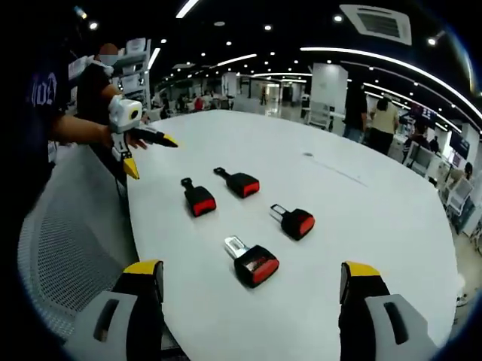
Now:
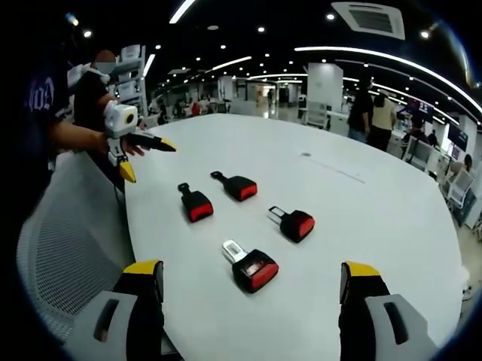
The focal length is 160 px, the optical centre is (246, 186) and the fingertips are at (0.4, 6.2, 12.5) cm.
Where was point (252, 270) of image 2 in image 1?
[254, 265]
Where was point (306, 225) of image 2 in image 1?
[307, 223]
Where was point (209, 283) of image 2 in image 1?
[212, 277]
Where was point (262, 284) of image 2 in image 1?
[263, 279]
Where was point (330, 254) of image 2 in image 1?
[330, 253]
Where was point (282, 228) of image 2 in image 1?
[283, 225]
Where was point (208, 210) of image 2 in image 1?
[211, 206]
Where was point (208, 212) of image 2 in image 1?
[211, 207]
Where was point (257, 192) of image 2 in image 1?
[259, 189]
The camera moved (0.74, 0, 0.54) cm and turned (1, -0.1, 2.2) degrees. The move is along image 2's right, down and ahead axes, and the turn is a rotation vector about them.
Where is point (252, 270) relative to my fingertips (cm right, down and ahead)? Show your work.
Match in image 1: (254, 265)
Lens distortion: small
Corrected for the turn = (254, 265) rotated by (-1, 0.1, -2.2) degrees = (257, 268)
Parallax in x = 257 - 252 = 5 px, too small to triangulate
Depth by eye ≈ 18.4 cm
Right of the camera ≈ 0.8 cm
Down from the camera ≈ 10.8 cm
Offset = (right, down, depth) - fingertips = (0.8, 10.8, 18.4) - (0.4, 6.2, 12.5) = (0.4, 4.6, 5.9) cm
Between the fingers? no
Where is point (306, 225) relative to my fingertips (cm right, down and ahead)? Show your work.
Match in image 1: (307, 223)
Lens distortion: small
Corrected for the turn = (307, 223) rotated by (-1, 0.1, -2.2) degrees = (309, 224)
Parallax in x = 309 - 306 = 3 px, too small to triangulate
Depth by eye ≈ 25.0 cm
Right of the camera ≈ 10.1 cm
Down from the camera ≈ 6.6 cm
Offset = (right, down, depth) - fingertips = (10.1, 6.6, 25.0) - (0.4, 6.2, 12.5) = (9.7, 0.4, 12.5) cm
Between the fingers? no
